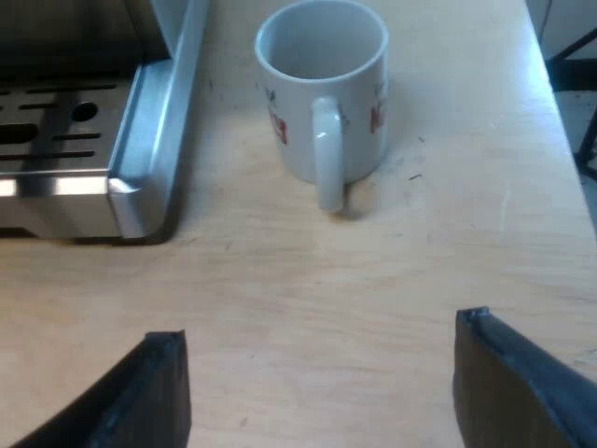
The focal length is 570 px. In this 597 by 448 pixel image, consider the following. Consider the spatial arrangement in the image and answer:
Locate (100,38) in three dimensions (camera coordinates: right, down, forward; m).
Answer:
(-0.151, -0.144, 0.421)

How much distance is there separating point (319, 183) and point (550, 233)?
156 mm

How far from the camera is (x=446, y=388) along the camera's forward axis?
32.0 cm

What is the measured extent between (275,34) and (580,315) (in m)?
0.259

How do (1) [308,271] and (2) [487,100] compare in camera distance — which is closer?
(1) [308,271]

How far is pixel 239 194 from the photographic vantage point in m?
0.416

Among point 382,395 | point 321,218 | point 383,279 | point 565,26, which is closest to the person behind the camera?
point 382,395

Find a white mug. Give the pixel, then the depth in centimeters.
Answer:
[322,93], 33.7 centimeters

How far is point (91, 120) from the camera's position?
0.389 m

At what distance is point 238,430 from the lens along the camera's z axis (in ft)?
1.037

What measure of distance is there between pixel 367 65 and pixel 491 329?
25.9 cm

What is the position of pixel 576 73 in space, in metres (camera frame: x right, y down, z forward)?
(0.717, -0.430, 1.529)

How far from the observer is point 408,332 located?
13.44 inches

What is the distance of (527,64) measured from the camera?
18.51 inches

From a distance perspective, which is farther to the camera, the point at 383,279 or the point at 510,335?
the point at 383,279

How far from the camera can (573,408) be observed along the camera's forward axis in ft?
0.256

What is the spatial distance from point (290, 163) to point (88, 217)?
0.462ft

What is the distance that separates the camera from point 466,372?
11.0 cm
